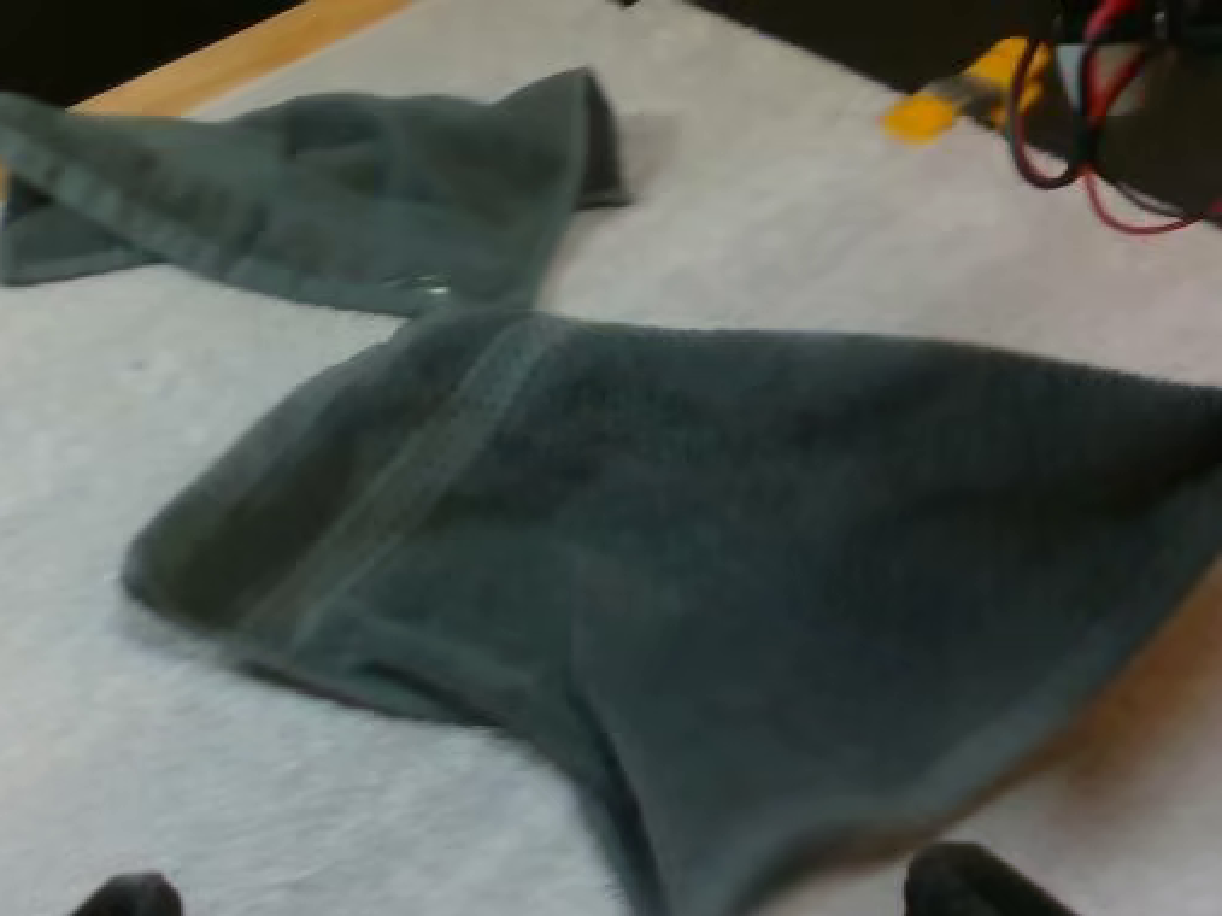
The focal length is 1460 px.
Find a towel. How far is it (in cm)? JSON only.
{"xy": [410, 206], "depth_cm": 65.4}
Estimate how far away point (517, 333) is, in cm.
53.9
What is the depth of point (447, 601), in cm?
51.0
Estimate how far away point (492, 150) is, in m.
0.666
